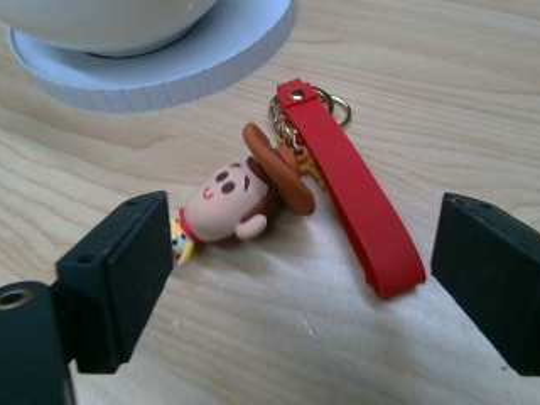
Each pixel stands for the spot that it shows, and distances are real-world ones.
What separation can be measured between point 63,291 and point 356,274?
96mm

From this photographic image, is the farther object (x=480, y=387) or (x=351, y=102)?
(x=351, y=102)

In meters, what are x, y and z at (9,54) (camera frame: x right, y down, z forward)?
(-0.157, -0.089, 0.220)

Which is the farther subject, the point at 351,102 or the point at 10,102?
the point at 10,102

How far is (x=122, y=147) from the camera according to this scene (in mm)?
173

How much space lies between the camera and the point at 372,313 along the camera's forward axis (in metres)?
0.12

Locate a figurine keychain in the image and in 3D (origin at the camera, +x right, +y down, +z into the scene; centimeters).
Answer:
(287, 191), at (0.6, -0.4, 12.4)

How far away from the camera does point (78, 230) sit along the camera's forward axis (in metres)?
0.15

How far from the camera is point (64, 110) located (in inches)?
7.47

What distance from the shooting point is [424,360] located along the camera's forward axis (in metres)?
0.12

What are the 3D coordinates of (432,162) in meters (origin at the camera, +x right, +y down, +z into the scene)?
(0.069, -0.017, 0.154)

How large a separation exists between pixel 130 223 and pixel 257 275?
66 millimetres

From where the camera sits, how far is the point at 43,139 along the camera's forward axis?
0.593 ft

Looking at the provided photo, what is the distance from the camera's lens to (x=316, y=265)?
0.14 m

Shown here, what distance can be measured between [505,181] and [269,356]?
0.380ft

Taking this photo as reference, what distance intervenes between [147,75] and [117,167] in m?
0.05

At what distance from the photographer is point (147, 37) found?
16.4cm

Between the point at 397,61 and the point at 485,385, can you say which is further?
the point at 397,61
